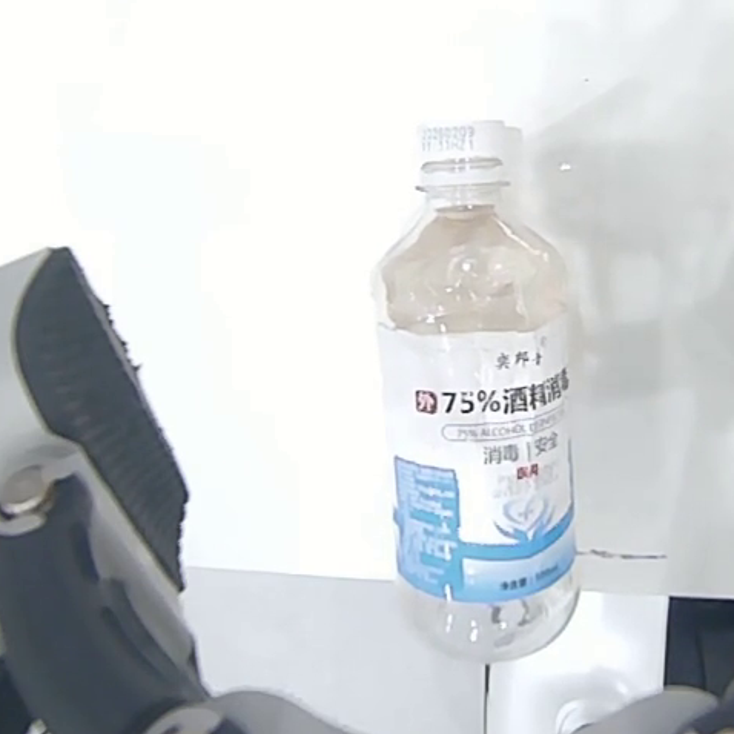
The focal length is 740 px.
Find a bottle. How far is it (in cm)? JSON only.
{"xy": [472, 298], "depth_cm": 22.8}
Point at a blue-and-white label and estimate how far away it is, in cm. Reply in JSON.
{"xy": [478, 410], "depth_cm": 22.8}
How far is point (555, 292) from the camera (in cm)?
23.9
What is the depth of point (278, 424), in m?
0.30
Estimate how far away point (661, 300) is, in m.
0.28
